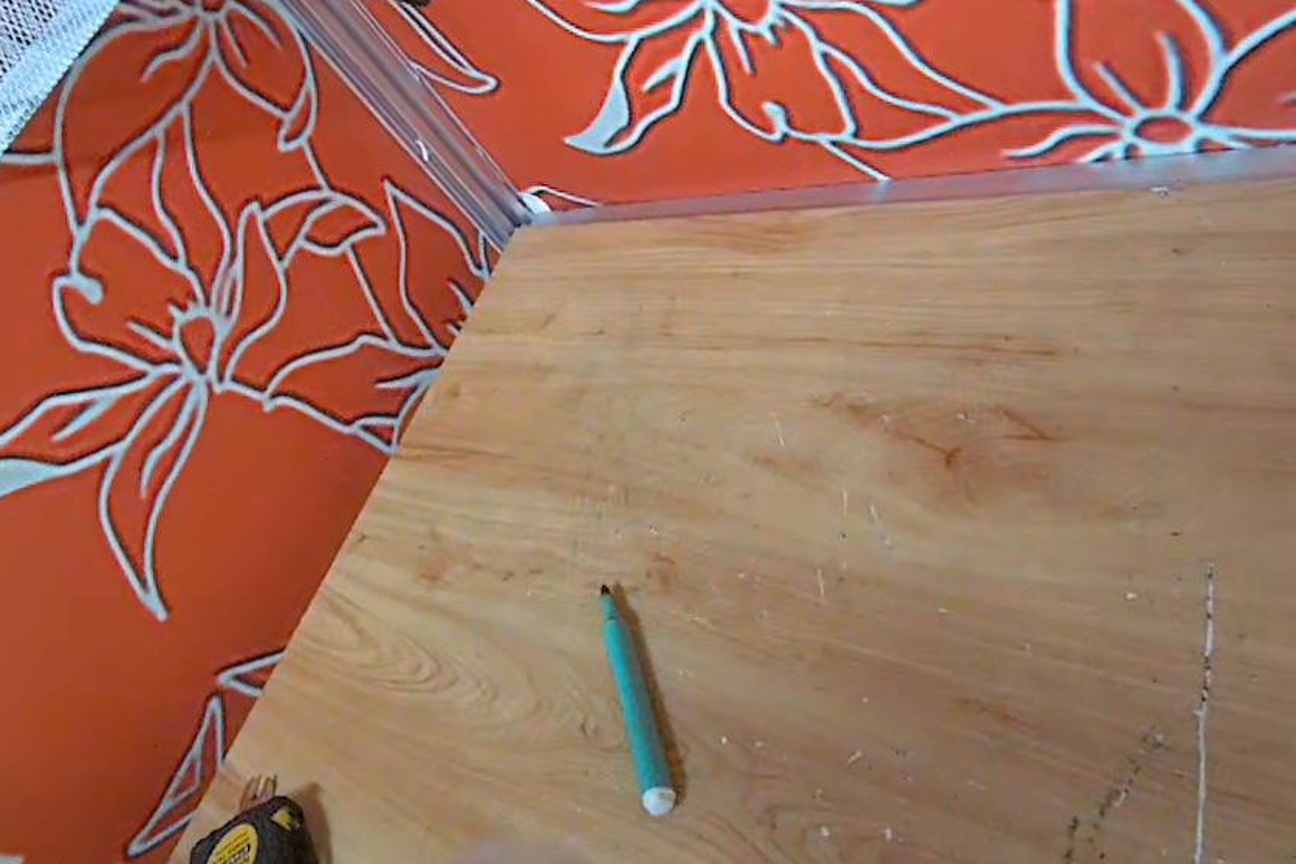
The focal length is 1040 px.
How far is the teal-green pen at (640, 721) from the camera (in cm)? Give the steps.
Actual span: about 11.9 cm
Edges: (606, 585), (664, 815)
Span in the image = sqrt((664 - 606)^2 + (815 - 585)^2) = 237 px
Depth = focal length * actual span / span in the image = 1040 * 11.9 / 237 = 52.2 cm
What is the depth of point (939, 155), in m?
0.618
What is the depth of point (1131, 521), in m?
0.429
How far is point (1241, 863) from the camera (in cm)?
34.4
